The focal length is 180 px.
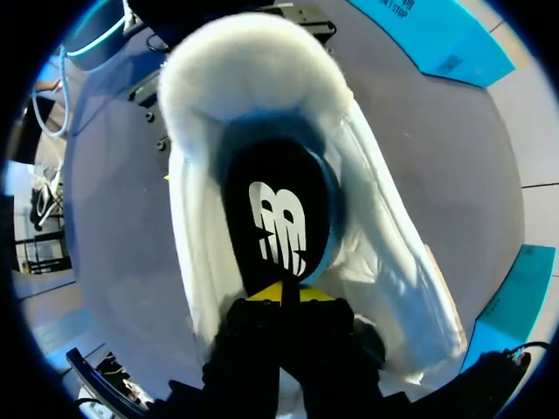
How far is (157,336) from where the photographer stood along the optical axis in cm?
13.7

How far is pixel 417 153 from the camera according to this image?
0.482 ft

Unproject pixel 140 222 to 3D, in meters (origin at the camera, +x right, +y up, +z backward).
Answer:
(-0.151, -0.008, -0.137)

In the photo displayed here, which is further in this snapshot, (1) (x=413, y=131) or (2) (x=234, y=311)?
(1) (x=413, y=131)

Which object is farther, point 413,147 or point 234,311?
point 413,147

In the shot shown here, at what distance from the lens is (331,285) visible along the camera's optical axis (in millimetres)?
142

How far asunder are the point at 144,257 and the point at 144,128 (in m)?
0.138

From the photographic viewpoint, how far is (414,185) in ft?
0.481

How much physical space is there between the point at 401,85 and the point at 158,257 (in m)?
0.319

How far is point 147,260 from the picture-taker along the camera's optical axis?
0.137 m

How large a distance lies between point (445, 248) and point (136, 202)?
1.088 feet

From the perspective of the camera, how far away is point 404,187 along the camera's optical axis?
14.6 centimetres

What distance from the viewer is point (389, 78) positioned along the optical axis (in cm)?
14.6

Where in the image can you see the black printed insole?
(275, 219)

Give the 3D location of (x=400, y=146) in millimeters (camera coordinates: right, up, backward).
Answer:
(104, 66, -146)

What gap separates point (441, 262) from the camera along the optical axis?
0.488 ft

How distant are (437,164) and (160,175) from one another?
0.923 feet
